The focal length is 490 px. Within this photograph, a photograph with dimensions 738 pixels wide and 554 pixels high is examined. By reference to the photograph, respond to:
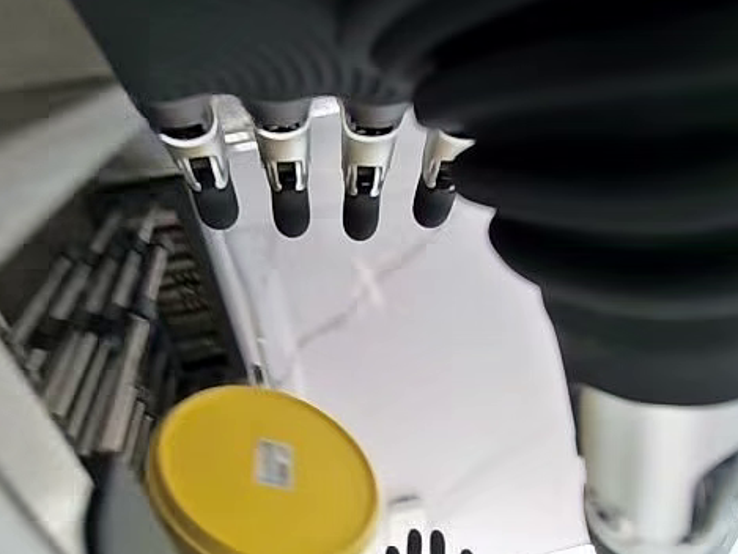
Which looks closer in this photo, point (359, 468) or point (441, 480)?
point (359, 468)

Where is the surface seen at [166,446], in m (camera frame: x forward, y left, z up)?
(0.346, 0.148, -0.123)

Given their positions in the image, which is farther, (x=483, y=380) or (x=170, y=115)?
(x=483, y=380)

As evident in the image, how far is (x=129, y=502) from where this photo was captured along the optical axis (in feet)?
0.42

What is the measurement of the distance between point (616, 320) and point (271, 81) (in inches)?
2.36

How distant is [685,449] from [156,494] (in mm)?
325

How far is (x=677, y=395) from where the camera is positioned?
74mm

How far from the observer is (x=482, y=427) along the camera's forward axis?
0.83 meters

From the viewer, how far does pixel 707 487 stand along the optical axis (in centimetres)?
9.1

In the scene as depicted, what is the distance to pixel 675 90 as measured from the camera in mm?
48

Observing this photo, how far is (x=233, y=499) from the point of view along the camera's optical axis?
32.9 centimetres

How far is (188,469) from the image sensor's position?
0.34 metres

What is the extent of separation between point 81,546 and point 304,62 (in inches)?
4.36

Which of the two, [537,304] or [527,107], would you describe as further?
[537,304]

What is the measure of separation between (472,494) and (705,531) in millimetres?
889

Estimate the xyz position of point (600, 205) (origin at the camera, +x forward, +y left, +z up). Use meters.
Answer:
(0.057, -0.026, 0.008)

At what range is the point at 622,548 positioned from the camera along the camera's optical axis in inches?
4.37
